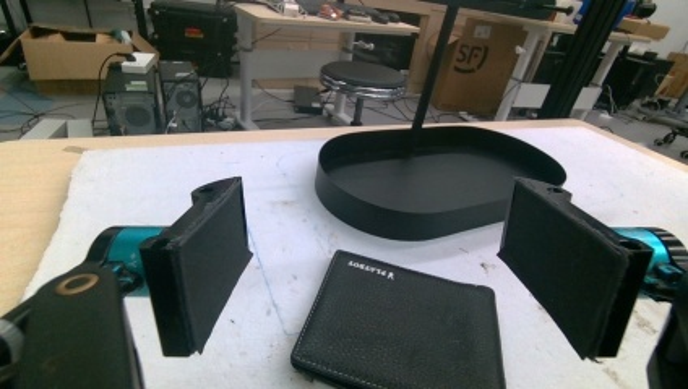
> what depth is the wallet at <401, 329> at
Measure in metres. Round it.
0.21
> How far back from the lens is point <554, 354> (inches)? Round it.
9
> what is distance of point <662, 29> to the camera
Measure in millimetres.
2049
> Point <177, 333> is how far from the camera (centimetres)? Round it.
7
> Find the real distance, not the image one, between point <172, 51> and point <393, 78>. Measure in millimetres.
1861
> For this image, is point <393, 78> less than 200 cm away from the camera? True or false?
true
